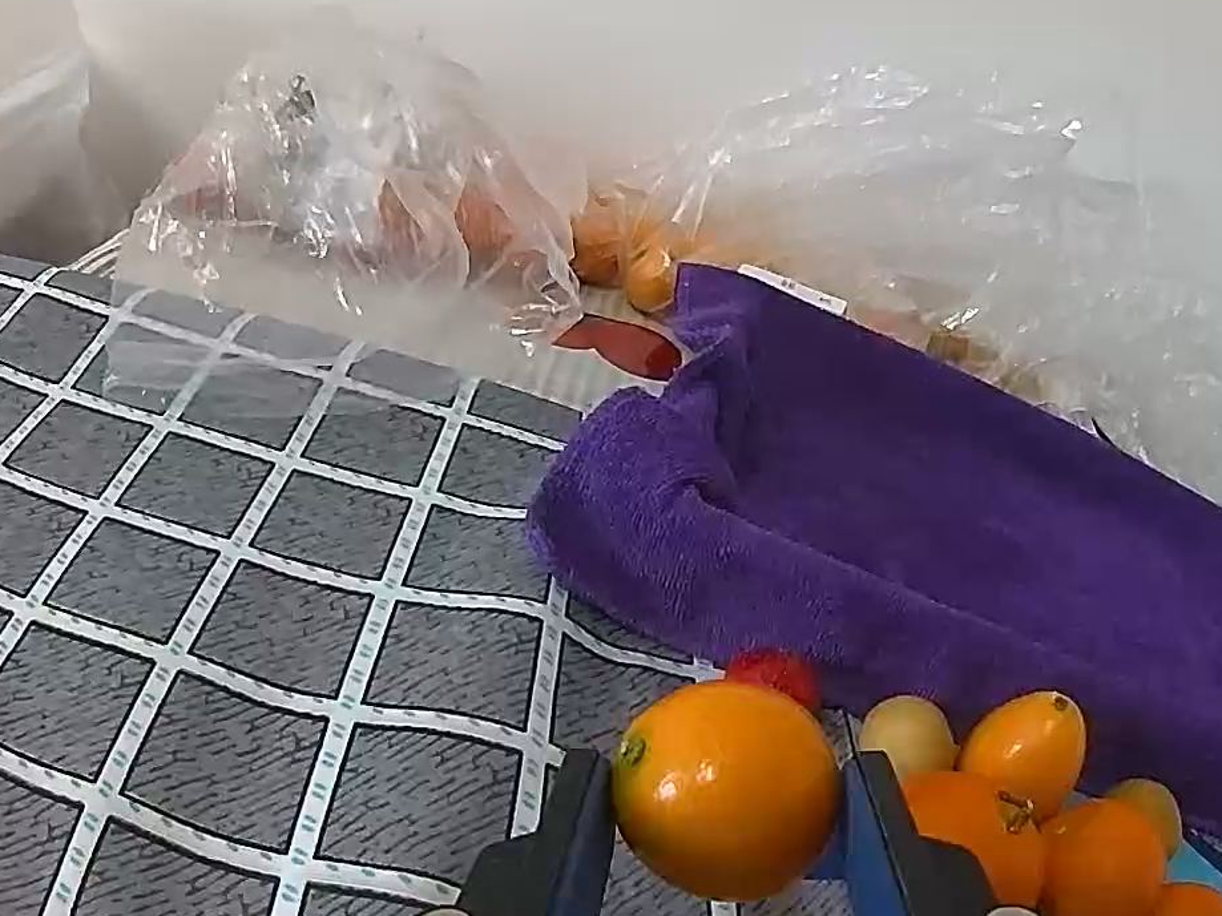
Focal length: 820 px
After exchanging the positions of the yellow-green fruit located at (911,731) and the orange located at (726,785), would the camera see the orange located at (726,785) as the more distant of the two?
yes
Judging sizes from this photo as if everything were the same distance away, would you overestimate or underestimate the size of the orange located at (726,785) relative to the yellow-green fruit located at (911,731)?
overestimate
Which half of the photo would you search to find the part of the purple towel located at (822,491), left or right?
right
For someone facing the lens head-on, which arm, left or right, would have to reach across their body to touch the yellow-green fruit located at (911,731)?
right
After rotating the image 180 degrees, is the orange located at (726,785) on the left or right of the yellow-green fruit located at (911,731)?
right
